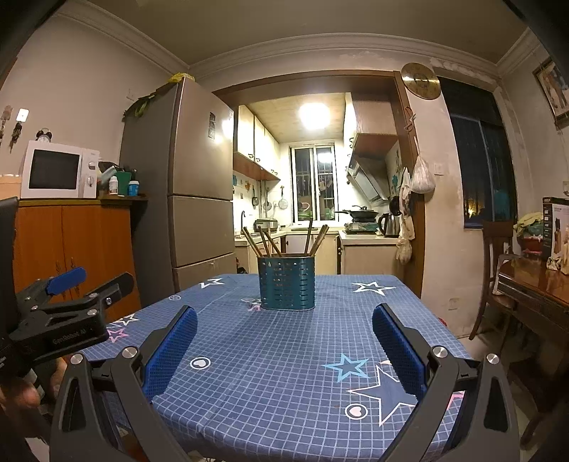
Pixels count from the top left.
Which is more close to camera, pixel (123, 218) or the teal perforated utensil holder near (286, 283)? The teal perforated utensil holder near (286, 283).
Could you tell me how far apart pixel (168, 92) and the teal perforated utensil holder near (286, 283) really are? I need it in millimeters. They're about 1226 mm apart.
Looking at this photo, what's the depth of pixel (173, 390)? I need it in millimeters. I'd estimate 228 mm.
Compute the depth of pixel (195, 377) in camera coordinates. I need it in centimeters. Maybe 26.7 cm.
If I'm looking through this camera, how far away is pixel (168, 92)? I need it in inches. 35.8 in from the camera.
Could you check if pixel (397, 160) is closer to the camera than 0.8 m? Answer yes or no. no
